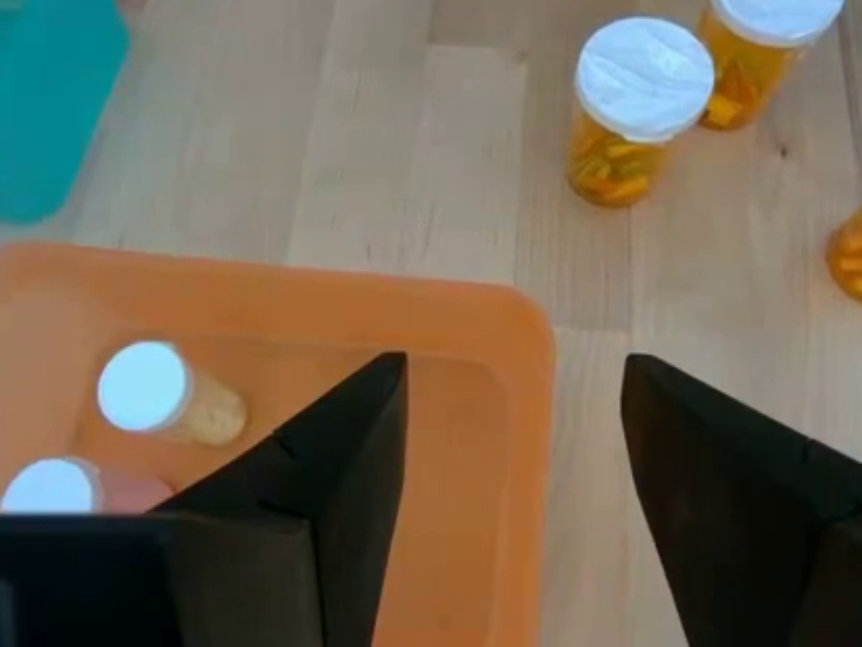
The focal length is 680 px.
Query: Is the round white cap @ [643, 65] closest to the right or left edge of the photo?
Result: Right
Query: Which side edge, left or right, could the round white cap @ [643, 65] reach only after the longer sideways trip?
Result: Left
